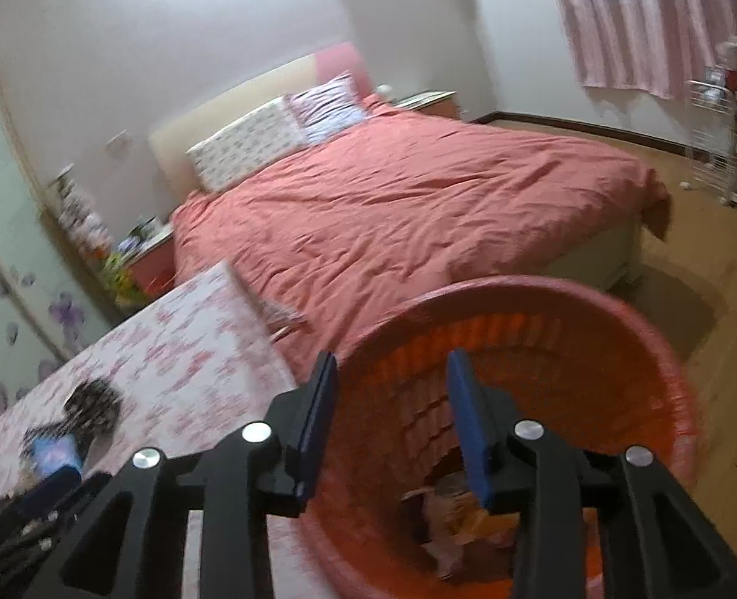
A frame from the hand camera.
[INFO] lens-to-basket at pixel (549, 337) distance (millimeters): 305
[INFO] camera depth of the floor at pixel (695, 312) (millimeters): 876
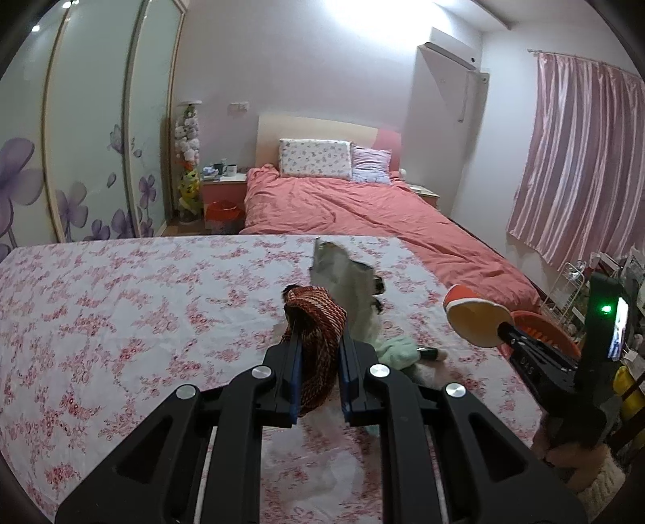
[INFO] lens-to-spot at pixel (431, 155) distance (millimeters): 2605
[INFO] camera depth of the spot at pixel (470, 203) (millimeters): 2772
